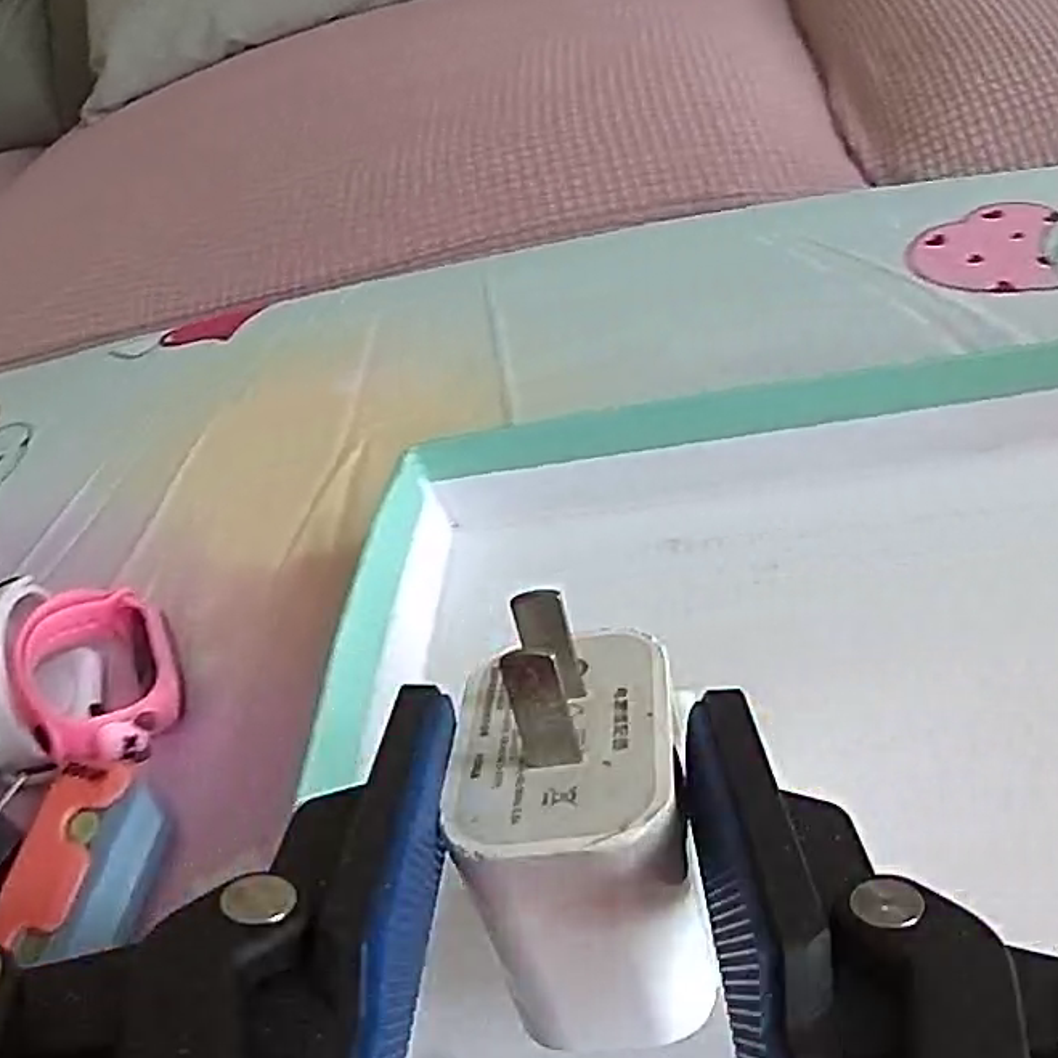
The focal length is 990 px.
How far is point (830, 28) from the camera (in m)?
0.583
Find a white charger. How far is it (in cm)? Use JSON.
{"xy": [562, 811], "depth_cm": 9.8}
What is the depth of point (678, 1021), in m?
0.112
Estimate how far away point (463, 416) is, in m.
0.318
